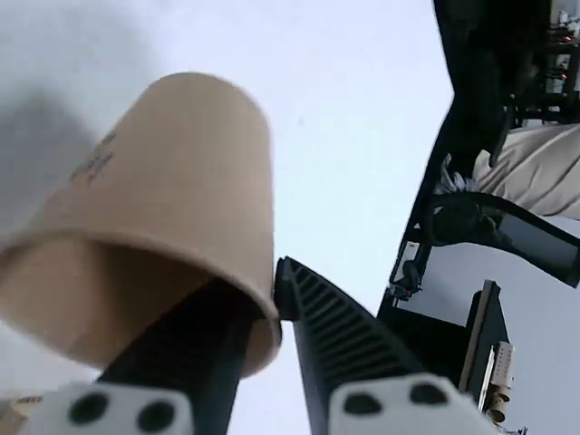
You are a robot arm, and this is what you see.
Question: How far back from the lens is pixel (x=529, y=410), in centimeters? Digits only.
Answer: 146.5

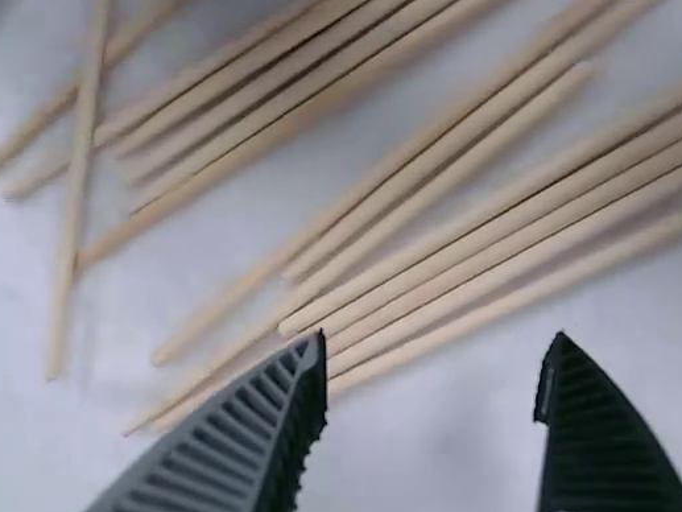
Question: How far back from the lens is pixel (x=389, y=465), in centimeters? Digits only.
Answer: 18.6

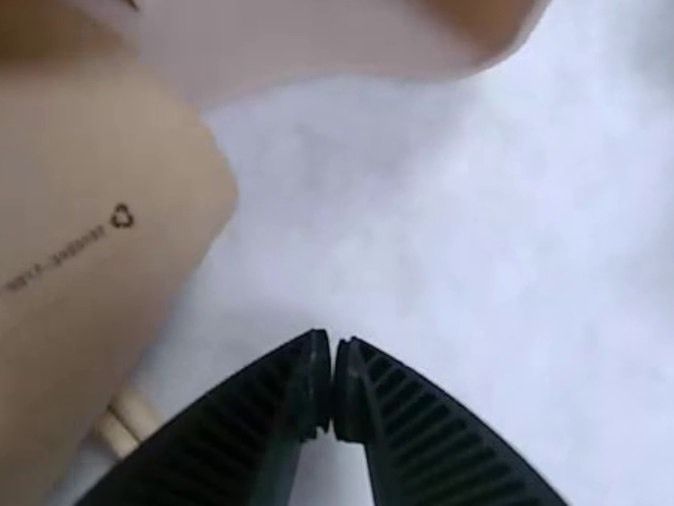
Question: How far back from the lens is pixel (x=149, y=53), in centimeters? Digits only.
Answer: 14.4

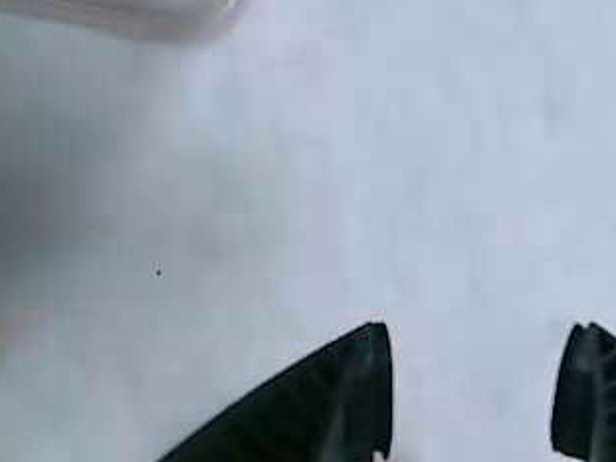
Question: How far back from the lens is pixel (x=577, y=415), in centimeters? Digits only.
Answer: 12.1

